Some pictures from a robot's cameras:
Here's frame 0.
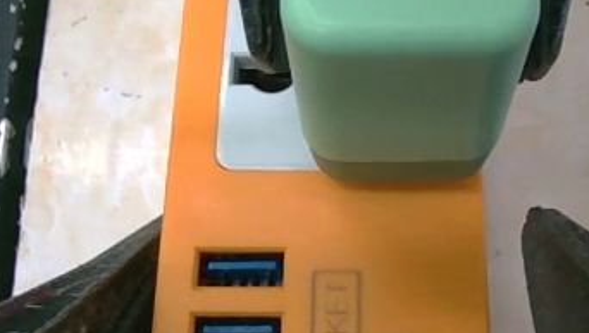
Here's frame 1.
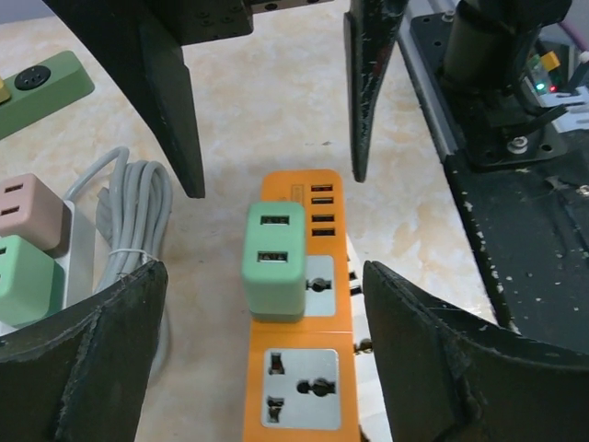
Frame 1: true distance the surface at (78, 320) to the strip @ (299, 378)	0.113 m.
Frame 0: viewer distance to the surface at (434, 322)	0.104 m.
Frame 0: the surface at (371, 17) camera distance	0.068 m.
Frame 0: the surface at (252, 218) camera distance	0.111 m.
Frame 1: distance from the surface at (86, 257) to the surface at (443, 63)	0.332 m.
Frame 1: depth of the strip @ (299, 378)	0.176 m.
